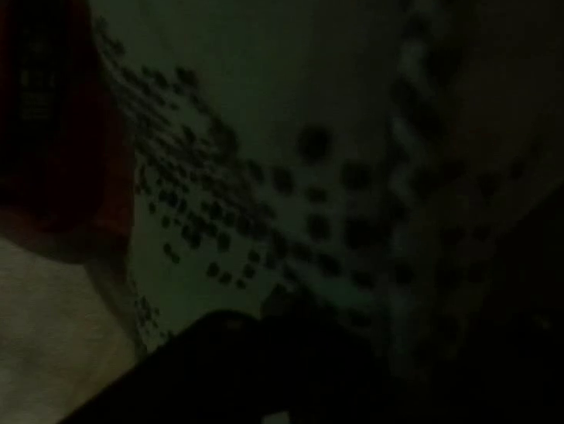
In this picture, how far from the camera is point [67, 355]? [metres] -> Around 1.453 metres
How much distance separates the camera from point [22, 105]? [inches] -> Around 23.8 inches
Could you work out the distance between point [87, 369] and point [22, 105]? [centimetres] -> Around 109.8 centimetres
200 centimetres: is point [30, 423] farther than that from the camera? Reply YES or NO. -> NO
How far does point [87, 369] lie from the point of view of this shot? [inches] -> Around 59.9 inches
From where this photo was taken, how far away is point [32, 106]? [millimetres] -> Around 610 millimetres
